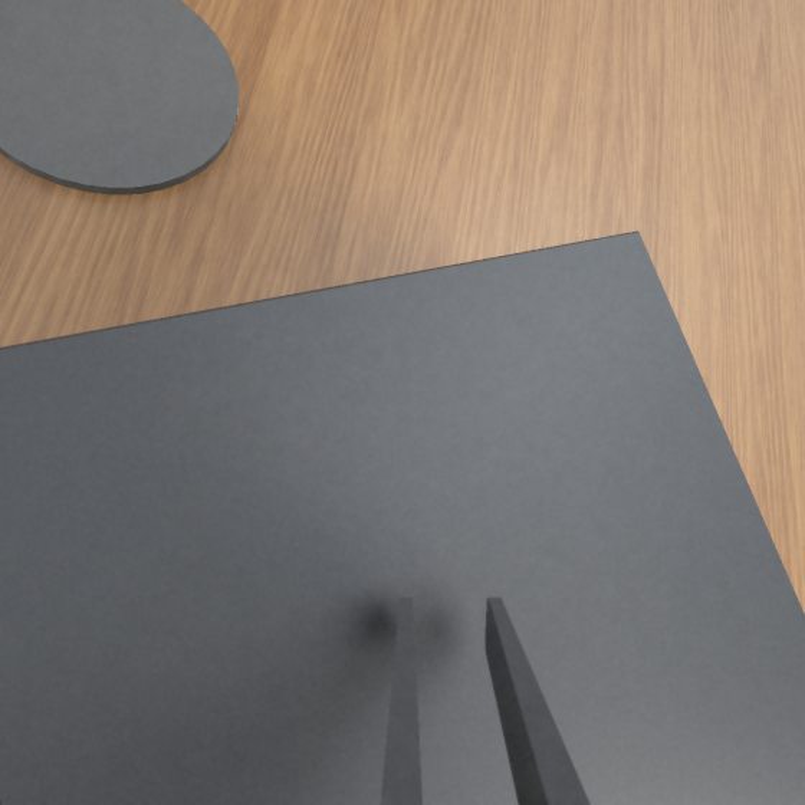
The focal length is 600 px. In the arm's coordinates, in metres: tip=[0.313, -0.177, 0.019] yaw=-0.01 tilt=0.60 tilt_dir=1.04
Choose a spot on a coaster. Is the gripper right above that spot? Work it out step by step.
Coaster: pixel (112, 92)
Spot straight below the gripper: (435, 617)
Offset right in the picture ≈ -0.085 m
Offset up in the picture ≈ 0.162 m
Picture right, in the arm's axes = (cos(yaw), sin(yaw)) = (cos(-0.01), sin(-0.01)) = (1.000, -0.010)
Picture up, in the arm's axes = (-sin(yaw), cos(yaw)) = (0.010, 1.000)
Move = offset right × picture right + offset up × picture up = -0.085 × (1.000, -0.010) + 0.162 × (0.010, 1.000) = (-0.083, 0.163) m
New position = tip + move = (0.313, -0.177) + (-0.083, 0.163) = (0.230, -0.014) m
Length of the move = √((-0.083)² + 0.163²) = 0.183 m
Lined up (within 0.02 m)? 0.183 ≥ 0.02, so no
